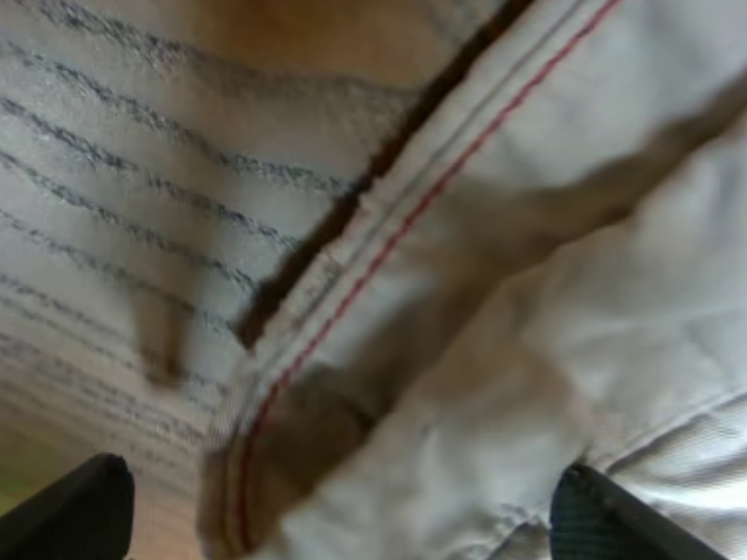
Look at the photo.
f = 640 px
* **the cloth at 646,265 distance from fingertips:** 5 centimeters
